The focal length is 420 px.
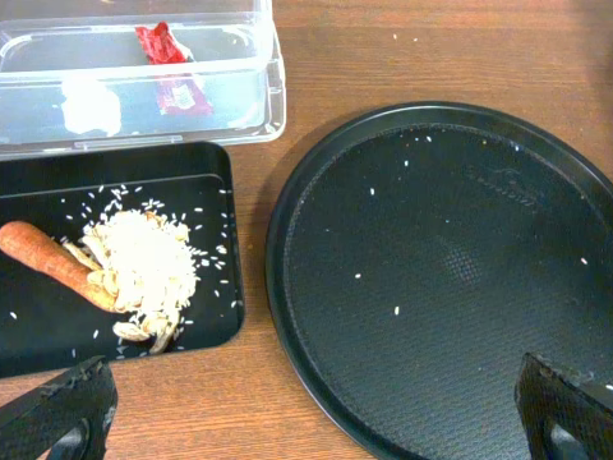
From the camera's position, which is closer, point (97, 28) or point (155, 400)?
point (155, 400)

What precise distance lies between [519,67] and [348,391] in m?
0.44

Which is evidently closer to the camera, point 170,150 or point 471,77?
point 170,150

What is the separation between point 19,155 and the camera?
41.0cm

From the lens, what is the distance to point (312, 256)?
0.38 metres

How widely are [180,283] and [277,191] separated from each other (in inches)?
4.99

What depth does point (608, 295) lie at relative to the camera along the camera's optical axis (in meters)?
0.38

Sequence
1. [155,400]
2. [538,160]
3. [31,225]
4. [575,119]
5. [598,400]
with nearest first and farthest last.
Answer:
[598,400], [155,400], [31,225], [538,160], [575,119]

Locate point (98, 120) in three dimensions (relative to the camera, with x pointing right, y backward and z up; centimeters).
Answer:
(-19.3, -38.9, 10.1)

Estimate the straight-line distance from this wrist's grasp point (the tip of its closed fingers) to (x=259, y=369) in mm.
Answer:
260

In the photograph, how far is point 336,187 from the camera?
41.1cm

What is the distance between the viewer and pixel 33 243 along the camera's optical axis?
0.34 m

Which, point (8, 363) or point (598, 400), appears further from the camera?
point (8, 363)

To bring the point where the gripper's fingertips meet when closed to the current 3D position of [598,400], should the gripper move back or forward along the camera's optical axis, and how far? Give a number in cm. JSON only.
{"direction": "back", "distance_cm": 2.6}

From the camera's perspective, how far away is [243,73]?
0.35 meters

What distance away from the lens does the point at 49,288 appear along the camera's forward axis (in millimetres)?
357

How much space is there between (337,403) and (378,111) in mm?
283

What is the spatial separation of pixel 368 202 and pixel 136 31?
0.34 metres

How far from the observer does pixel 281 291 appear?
1.178 feet

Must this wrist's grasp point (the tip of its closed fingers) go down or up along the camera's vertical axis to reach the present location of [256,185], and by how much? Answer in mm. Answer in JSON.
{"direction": "up", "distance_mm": 78}

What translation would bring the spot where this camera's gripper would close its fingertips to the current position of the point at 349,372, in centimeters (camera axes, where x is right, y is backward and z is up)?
(3.3, -24.3, -8.3)

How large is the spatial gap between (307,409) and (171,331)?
126 mm

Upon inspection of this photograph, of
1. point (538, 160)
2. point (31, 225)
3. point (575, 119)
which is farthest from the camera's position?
point (575, 119)

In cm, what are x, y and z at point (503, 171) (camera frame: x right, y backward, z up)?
(20.8, -43.0, 6.1)

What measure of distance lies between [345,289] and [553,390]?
0.946 ft

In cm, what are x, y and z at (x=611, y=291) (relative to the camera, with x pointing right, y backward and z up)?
(28.6, -37.8, -5.8)

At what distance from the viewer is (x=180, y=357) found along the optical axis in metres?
0.34
